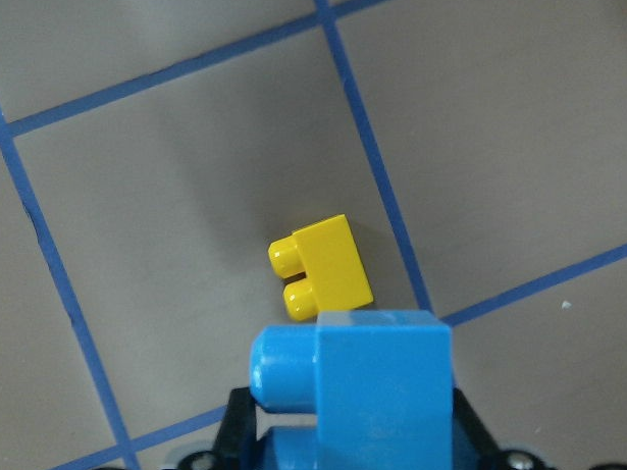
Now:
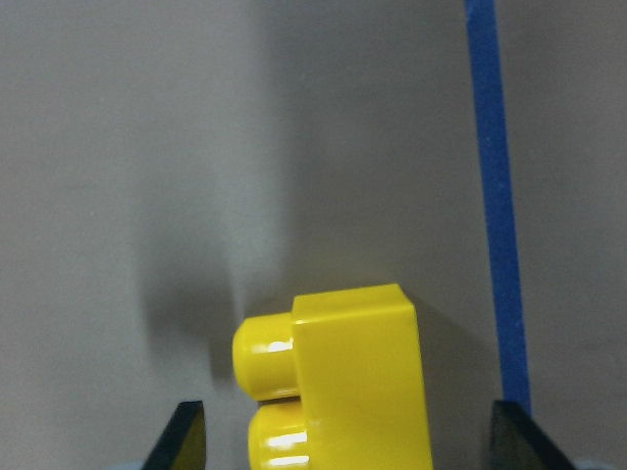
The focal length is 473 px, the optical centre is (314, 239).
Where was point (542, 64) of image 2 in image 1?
[380, 99]
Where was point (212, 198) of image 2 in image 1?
[241, 193]
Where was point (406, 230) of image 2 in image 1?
[336, 189]
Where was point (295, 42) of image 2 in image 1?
[265, 112]
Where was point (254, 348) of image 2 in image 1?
[279, 253]
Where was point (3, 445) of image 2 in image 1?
[159, 343]
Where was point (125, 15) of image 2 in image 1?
[183, 117]
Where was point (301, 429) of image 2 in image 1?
[308, 288]
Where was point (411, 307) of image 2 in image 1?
[342, 216]
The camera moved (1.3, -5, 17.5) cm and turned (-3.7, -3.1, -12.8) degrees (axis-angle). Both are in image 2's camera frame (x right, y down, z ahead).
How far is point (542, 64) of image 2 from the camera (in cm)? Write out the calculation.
Same point in image 1: (380, 99)
Lens distortion: small
With the camera's turn undone = (380, 99) rotated by (3.7, 3.1, 12.8) degrees = (442, 85)
Shift in x = 442 − 542 = -100 px
Pixels from centre = 442 − 314 = 128 px
Depth = (focal length × move right − pixels from centre × move ahead) ÷ shift = (473 × 1.3 − 128 × 17.5) ÷ (-100) = (614.9 − 2240) ÷ (-100) = -1625.1 ÷ (-100) = 16.3 cm
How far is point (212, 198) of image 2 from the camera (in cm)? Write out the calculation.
Same point in image 1: (241, 193)
Lens distortion: small
With the camera's turn undone = (241, 193) rotated by (3.7, 3.1, 12.8) degrees = (282, 150)
Shift in x = 282 − 212 = 70 px
Pixels from centre = 282 − 314 = -32 px
Depth = (focal length × move right − pixels from centre × move ahead) ÷ shift = (473 × 1.3 − (-32) × 17.5) ÷ 70 = (614.9 − (-560)) ÷ 70 = 1174.9 ÷ 70 = 16.8 cm
